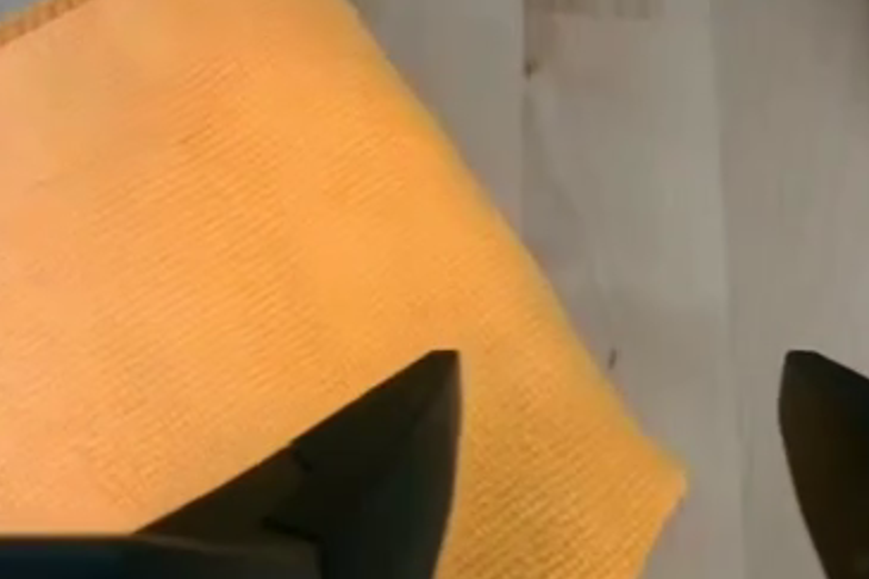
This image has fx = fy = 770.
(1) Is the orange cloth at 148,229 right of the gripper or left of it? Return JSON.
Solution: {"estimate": "left"}
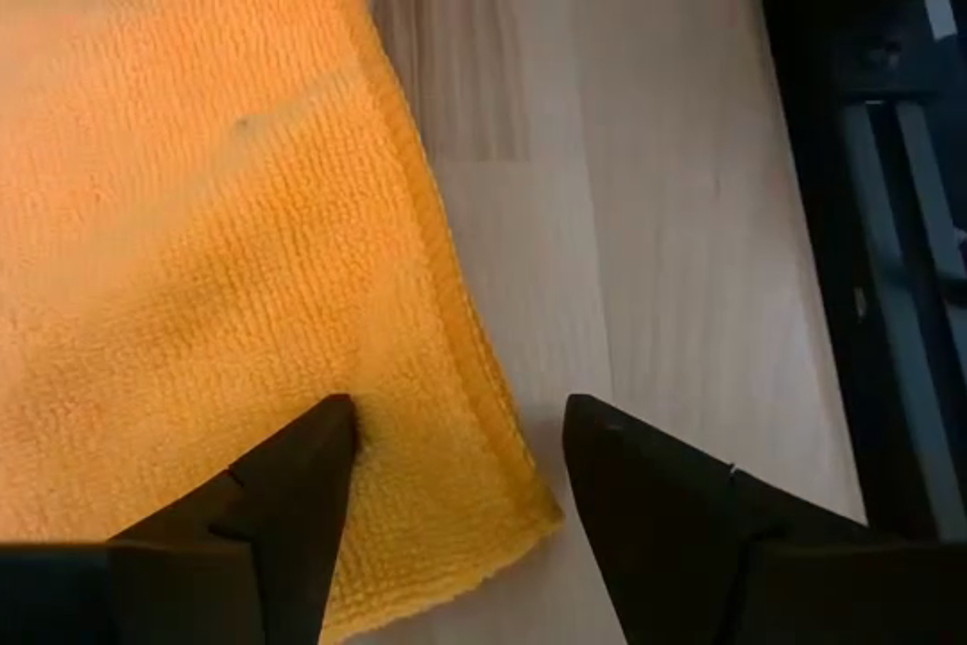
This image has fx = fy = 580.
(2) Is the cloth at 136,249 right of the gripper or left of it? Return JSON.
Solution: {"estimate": "left"}
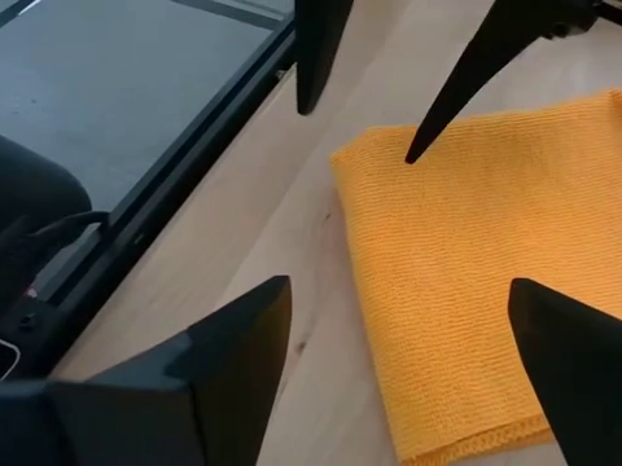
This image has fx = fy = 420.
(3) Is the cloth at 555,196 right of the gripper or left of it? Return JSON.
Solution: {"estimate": "right"}
